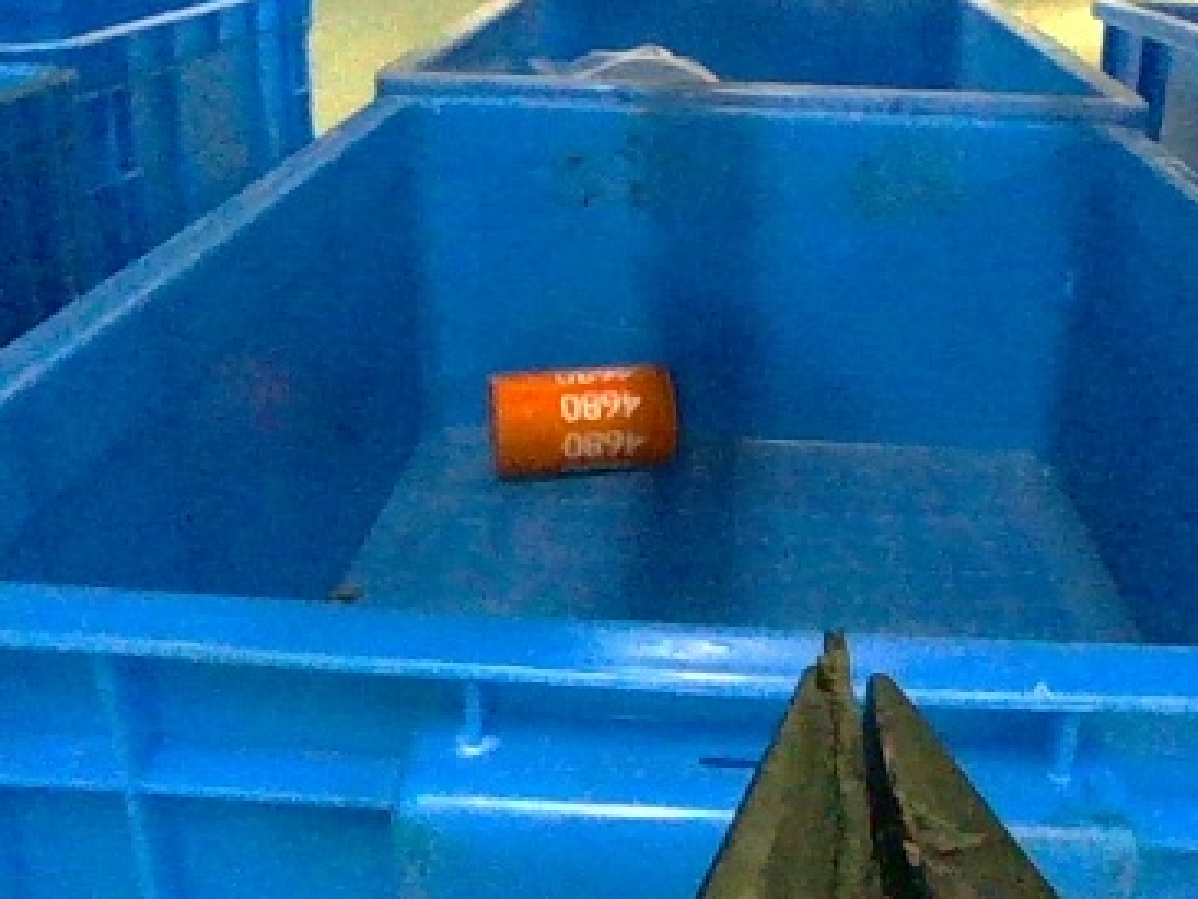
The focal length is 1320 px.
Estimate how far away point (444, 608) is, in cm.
50.0
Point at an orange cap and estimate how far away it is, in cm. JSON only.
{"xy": [559, 421], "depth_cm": 56.6}
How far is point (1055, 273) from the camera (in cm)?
59.3
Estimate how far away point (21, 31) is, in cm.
104.6
